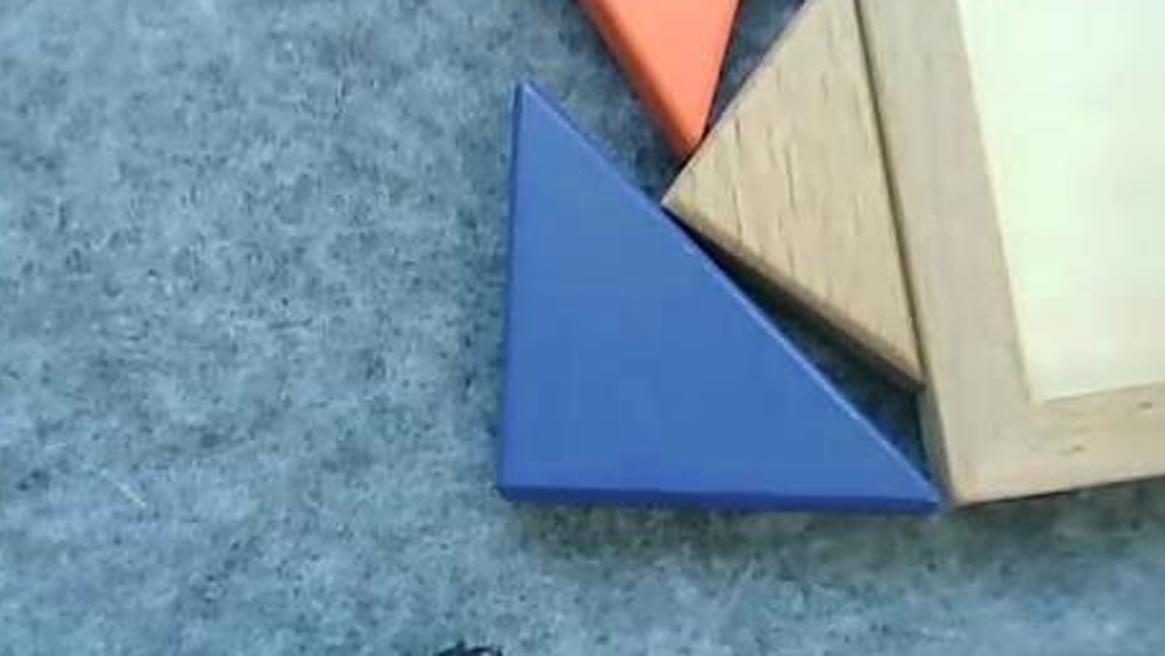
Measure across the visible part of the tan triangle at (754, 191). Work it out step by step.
Actual span ≈ 2.2 cm
Edge pixels: (670, 207), (884, 168)
Span in the image = √((884 - 670)² + (207 - 168)²) = 218 px
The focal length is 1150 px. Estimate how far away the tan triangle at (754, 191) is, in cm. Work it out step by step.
Distance from the camera = focal length × actual span / span in the image = 1150 × 2.2 / 218 = 11.6 cm
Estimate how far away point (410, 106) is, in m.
0.133
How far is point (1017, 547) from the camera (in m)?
0.125
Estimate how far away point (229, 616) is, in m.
0.133
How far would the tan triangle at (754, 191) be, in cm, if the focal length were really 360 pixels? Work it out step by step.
Distance from the camera = focal length × actual span / span in the image = 360 × 2.2 / 218 = 3.6 cm
